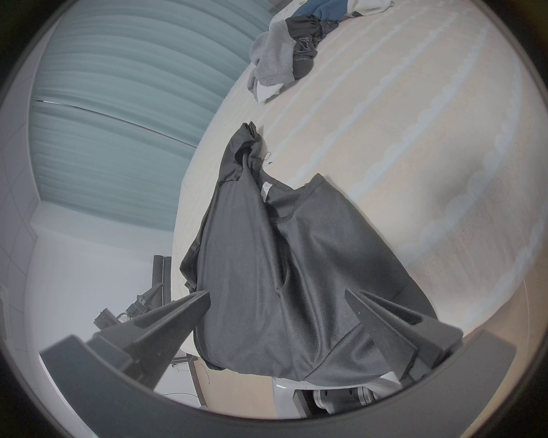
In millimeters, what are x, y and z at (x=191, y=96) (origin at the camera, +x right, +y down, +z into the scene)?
(-749, -1114, 991)

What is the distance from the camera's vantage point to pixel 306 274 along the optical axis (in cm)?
14.6

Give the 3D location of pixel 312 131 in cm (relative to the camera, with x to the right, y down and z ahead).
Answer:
(5.5, -12.5, 19.0)

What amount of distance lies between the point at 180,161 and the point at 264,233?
1774mm

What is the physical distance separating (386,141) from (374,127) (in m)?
0.02

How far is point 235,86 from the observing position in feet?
2.39

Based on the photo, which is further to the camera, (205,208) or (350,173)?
(205,208)

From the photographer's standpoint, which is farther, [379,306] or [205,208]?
[205,208]

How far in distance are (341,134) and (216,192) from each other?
33.7 cm

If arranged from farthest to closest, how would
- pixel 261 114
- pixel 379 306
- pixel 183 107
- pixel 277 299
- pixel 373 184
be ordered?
1. pixel 183 107
2. pixel 261 114
3. pixel 277 299
4. pixel 373 184
5. pixel 379 306

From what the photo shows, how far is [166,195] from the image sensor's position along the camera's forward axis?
172.8 cm

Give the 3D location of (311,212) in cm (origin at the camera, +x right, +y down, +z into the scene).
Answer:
(4.1, -0.8, 15.7)

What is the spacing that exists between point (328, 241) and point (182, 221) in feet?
2.88

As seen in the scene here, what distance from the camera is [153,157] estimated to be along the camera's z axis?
1.28 meters

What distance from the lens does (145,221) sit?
191.0 cm

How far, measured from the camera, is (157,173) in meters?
1.44

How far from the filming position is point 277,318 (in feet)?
0.53

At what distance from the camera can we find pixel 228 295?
0.832ft

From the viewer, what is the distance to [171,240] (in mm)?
2246

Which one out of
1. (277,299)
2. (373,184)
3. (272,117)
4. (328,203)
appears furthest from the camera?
(272,117)

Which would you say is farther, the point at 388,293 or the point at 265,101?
the point at 265,101

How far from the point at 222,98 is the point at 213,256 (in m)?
1.49

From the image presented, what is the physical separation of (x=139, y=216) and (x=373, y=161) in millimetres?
2738
